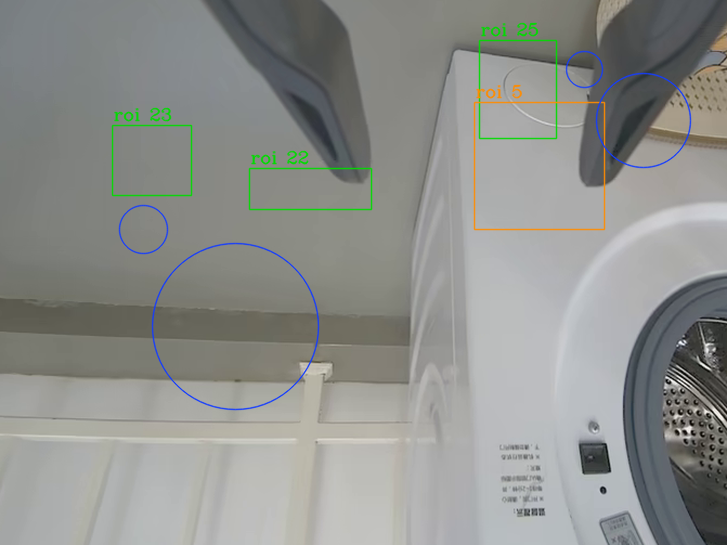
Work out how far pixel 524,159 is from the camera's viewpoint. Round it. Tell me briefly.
48 centimeters or so.
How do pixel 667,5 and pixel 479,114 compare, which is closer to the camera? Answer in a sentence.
Pixel 667,5 is in front.
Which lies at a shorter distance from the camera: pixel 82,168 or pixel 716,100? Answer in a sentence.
I'd say pixel 716,100.
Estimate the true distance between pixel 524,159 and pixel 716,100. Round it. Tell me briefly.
Somewhere around 26 centimeters.
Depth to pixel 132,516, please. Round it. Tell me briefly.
About 115 centimeters.
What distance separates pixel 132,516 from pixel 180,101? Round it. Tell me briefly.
Somewhere around 83 centimeters.
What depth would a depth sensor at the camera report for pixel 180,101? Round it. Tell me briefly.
Around 70 centimeters.
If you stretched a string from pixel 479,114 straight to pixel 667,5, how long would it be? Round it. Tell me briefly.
Best guess: 47 centimeters.
